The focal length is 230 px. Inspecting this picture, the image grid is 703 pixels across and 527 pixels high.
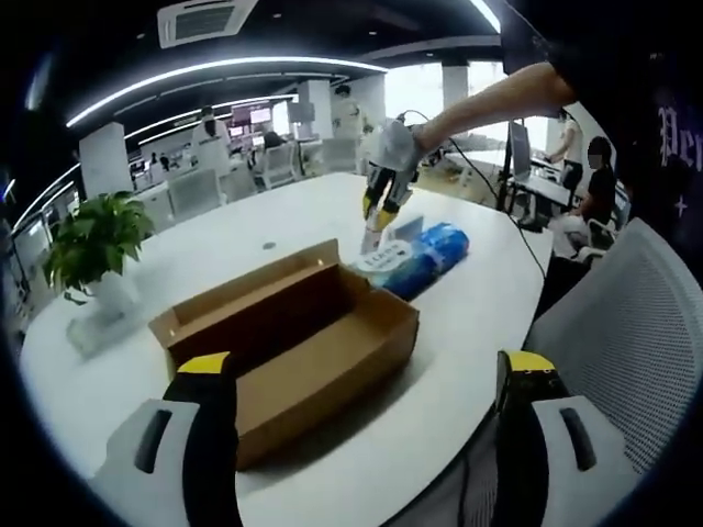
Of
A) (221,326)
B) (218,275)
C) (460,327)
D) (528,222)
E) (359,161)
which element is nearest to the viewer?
(221,326)

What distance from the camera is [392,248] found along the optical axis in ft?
1.39

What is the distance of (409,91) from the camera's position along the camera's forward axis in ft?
14.96

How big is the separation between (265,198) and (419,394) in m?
1.00

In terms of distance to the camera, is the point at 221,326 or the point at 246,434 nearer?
the point at 246,434

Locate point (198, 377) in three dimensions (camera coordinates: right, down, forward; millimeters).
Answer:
(-67, 50, 68)

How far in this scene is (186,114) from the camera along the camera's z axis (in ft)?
12.97

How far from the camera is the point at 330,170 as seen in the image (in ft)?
9.28

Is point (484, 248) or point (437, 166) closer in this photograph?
point (484, 248)

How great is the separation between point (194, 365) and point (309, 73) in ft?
21.64

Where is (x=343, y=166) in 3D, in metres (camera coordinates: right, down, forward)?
(-0.235, -1.145, 2.849)

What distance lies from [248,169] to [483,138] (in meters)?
4.39

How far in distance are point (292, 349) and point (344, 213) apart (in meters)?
0.53

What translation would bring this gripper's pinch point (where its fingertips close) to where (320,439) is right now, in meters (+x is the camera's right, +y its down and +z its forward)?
(-0.045, 0.162, 0.079)

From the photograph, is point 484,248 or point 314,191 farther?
point 314,191

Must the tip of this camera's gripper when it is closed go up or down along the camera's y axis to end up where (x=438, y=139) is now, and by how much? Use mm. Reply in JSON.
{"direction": "up", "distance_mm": 231}

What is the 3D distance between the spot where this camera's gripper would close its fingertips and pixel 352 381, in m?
0.12

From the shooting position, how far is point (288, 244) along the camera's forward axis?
59.7cm

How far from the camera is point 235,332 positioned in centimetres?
26.3

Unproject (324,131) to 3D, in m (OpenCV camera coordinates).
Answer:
(-0.995, -3.341, 5.598)

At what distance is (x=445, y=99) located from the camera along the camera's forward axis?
414.3 centimetres

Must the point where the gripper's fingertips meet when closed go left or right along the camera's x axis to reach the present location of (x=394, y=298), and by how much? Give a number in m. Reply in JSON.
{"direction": "right", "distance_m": 0.043}

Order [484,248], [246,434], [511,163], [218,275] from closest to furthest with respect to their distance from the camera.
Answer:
1. [246,434]
2. [218,275]
3. [484,248]
4. [511,163]

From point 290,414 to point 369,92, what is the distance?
672.9 centimetres

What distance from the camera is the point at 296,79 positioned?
15.931 feet

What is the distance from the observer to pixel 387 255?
1.343ft

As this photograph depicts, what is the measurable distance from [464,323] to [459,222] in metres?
0.41
